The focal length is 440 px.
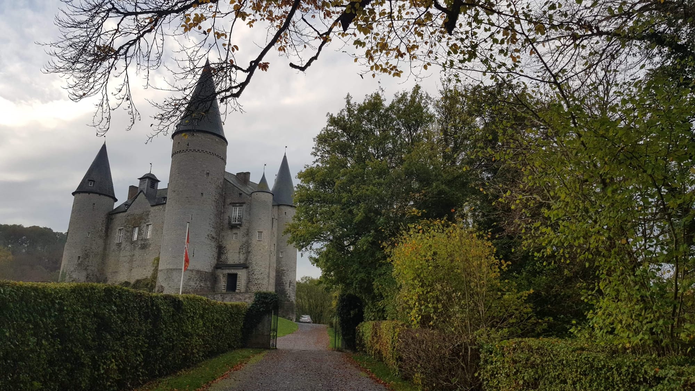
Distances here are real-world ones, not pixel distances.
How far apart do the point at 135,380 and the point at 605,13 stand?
10922 millimetres

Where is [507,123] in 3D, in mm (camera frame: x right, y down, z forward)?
(2381, -1068, 6535)

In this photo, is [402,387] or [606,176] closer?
[606,176]

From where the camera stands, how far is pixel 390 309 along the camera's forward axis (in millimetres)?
14664

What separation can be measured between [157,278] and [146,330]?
28975 millimetres

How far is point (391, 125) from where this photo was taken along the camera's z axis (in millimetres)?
21969

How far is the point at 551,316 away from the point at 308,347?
1397 cm

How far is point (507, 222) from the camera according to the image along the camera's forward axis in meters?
12.7

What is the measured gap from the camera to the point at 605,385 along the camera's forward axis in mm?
4391

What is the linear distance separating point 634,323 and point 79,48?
23.3ft

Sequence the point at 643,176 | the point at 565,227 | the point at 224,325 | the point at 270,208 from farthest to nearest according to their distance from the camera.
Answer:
the point at 270,208
the point at 224,325
the point at 565,227
the point at 643,176

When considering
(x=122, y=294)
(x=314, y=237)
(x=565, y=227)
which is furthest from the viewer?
(x=314, y=237)

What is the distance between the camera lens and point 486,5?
19.9 feet

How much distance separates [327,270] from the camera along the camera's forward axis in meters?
20.4

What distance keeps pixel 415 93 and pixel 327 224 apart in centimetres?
797

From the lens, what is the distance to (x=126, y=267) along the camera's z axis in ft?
143

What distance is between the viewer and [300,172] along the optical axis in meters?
22.4

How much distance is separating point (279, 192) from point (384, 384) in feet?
121

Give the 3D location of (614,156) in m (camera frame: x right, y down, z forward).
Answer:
(2.93, -0.42, 4.80)

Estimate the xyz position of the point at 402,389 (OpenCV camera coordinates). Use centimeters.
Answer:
(116, 410, 924)

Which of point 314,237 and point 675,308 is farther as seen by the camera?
point 314,237

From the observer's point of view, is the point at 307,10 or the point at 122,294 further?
the point at 122,294

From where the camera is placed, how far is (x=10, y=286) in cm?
574
